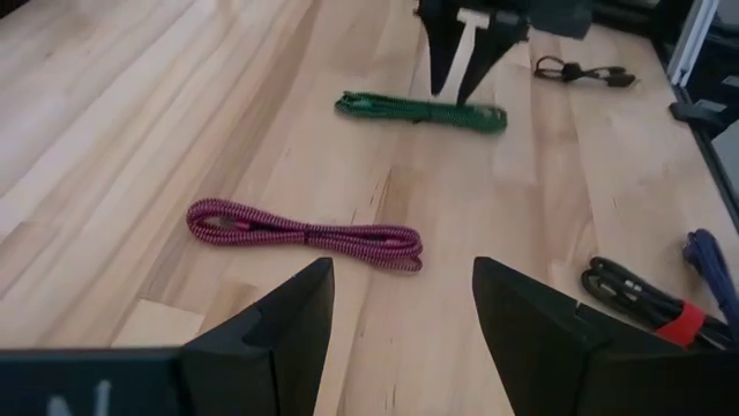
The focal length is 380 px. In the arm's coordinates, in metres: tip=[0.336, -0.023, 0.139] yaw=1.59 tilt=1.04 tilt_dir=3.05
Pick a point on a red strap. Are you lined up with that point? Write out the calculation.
Red strap: pixel (681, 329)
Where the gripper would land if it went straight down: (347, 394)
Offset right in the picture ≈ 0.229 m
Offset up in the picture ≈ 0.044 m
Picture right, in the arm's axes = (cos(yaw), sin(yaw)) = (cos(1.59), sin(1.59)) = (-0.019, 1.000)
Picture up, in the arm's axes = (-sin(yaw), cos(yaw)) = (-1.000, -0.019)
Move = offset right × picture right + offset up × picture up = 0.229 × (-0.019, 1.000) + 0.044 × (-1.000, -0.019) = (-0.048, 0.228) m
Target = tip + move = (0.336, -0.023) + (-0.048, 0.228) = (0.288, 0.205) m
Distance to move = √((-0.048)² + 0.228²) = 0.233 m
Lined up (within 0.02 m)? 0.233 ≥ 0.02, so no
